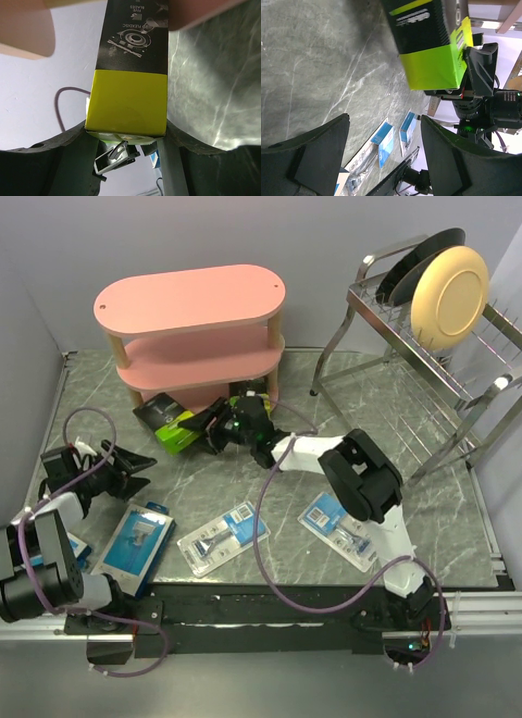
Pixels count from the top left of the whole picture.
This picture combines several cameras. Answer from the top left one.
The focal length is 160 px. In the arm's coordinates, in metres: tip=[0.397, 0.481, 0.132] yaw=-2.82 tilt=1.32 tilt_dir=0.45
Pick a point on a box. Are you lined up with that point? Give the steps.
Box: at (131, 65)
Spot straight below the gripper: (235, 91)
Error right in the image ≈ -0.012 m
Error up in the image ≈ 0.053 m
Image right, in the arm's axes = (cos(yaw), sin(yaw)) = (cos(-2.82), sin(-2.82)) = (-0.949, -0.316)
Image up, in the arm's axes = (-sin(yaw), cos(yaw)) = (0.316, -0.949)
Move = error right · image right + error up · image up = -0.012 · (-0.949, -0.316) + 0.053 · (0.316, -0.949) = (0.028, -0.047) m
Goal = tip + move = (0.397, 0.481) + (0.028, -0.047) = (0.425, 0.434) m
Distance to move = √(0.028² + (-0.047)²) = 0.055 m
Lined up (within 0.02 m)? 0.055 ≥ 0.02, so no
